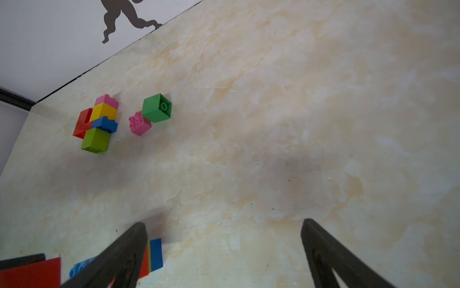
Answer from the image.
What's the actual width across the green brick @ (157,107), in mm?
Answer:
55 mm
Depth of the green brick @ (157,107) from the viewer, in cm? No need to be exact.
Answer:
27 cm
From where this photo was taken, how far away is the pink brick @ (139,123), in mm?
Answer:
296 mm
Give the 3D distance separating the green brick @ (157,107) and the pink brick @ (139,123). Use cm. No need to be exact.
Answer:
5 cm
